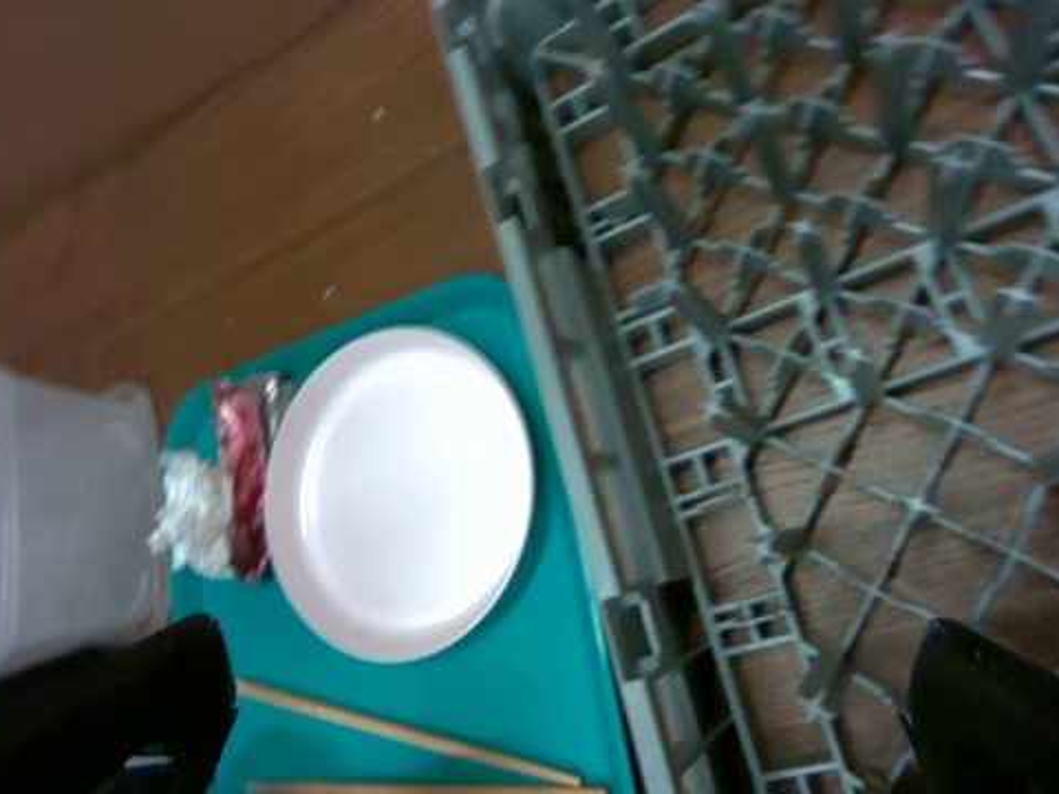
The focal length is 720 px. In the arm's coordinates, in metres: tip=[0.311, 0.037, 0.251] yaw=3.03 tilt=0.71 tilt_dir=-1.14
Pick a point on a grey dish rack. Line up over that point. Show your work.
Grey dish rack: pixel (885, 221)
Going straight down, the gripper lands at: (796, 558)
Offset right in the picture ≈ 0.045 m
Offset up in the picture ≈ 0.150 m
Picture right, in the arm's axes = (cos(yaw), sin(yaw)) = (cos(3.03), sin(3.03)) = (-0.994, 0.111)
Picture up, in the arm's axes = (-sin(yaw), cos(yaw)) = (-0.111, -0.994)
Move = offset right × picture right + offset up × picture up = 0.045 × (-0.994, 0.111) + 0.150 × (-0.111, -0.994) = (-0.061, -0.144) m
Target = tip + move = (0.311, 0.037) + (-0.061, -0.144) = (0.250, -0.107) m
Length of the move = √((-0.061)² + (-0.144)²) = 0.156 m
Already lined up (within 0.02 m)? 0.156 ≥ 0.02, so no
